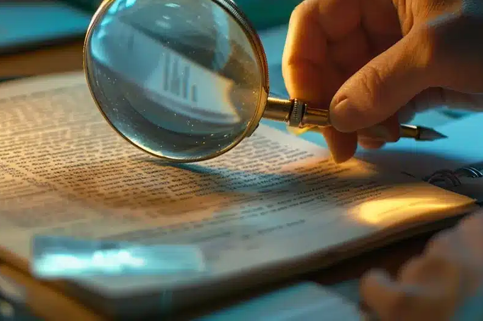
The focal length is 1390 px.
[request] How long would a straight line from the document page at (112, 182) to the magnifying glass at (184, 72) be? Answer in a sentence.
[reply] The magnifying glass at (184, 72) lies at a distance from the document page at (112, 182) of about 7.0 centimetres.
